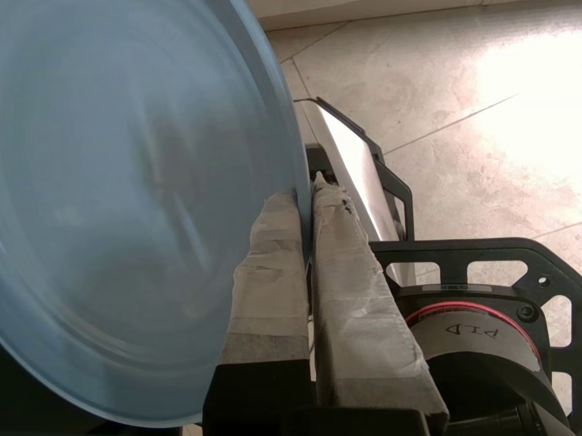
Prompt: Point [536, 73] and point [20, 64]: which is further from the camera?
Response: That's point [536, 73].

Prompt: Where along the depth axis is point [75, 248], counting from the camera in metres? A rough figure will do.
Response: It's about 0.21 m away.

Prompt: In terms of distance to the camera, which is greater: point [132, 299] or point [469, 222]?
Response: Point [469, 222] is farther.

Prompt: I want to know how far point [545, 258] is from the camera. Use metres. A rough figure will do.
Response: It's 0.28 m away.

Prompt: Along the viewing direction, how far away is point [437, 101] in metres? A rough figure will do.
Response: 1.03 m from the camera.

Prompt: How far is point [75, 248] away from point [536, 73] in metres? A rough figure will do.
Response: Around 1.05 m, point to point.

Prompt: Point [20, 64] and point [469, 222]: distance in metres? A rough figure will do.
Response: roughly 1.07 m

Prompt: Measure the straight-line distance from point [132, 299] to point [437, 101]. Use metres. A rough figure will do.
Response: 0.98 m

